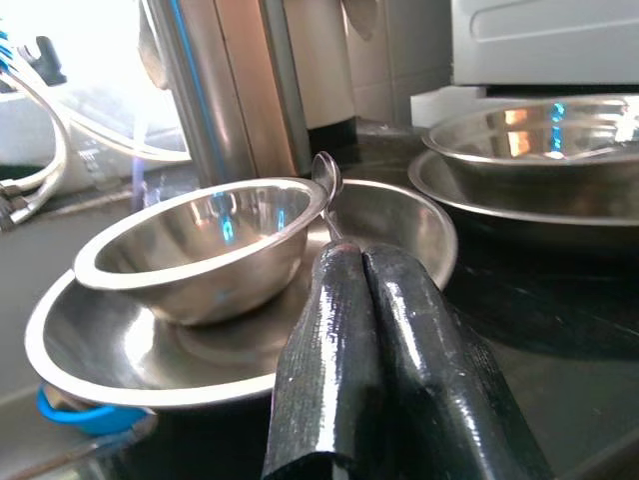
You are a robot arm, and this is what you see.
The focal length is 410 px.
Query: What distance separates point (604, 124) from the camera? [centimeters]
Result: 23.7 centimeters
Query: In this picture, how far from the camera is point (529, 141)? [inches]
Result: 10.1 inches
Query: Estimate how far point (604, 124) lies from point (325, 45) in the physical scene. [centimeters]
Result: 30.5 centimeters
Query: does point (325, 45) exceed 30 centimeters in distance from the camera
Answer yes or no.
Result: Yes
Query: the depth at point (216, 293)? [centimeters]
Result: 16.2 centimeters
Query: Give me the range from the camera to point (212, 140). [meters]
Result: 0.339 meters
